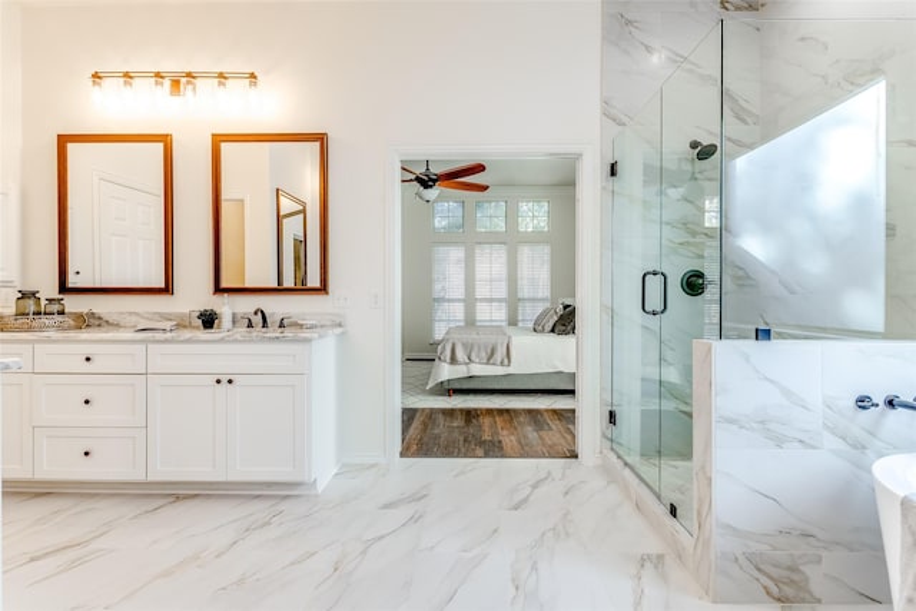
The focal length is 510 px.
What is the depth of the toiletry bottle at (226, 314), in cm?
304.1
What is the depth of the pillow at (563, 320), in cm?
532.4
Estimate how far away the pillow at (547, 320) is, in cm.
555.5
